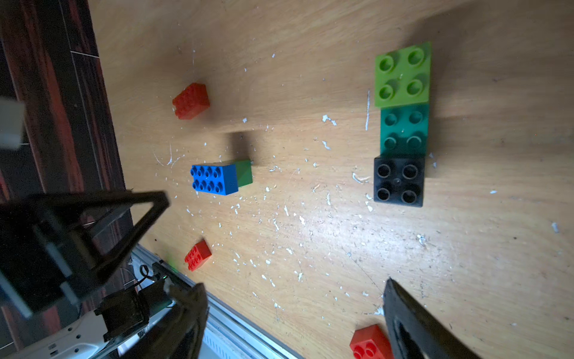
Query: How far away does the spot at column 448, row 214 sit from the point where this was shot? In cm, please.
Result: Approx. 15.6 cm.
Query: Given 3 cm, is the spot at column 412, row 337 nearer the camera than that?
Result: No.
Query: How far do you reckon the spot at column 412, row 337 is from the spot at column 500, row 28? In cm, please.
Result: Approx. 17.2 cm.
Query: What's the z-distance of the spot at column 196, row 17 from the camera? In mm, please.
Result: Approx. 283 mm.
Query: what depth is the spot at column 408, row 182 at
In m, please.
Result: Approx. 0.134 m.
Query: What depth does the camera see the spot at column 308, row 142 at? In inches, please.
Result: Approx. 8.5 in.
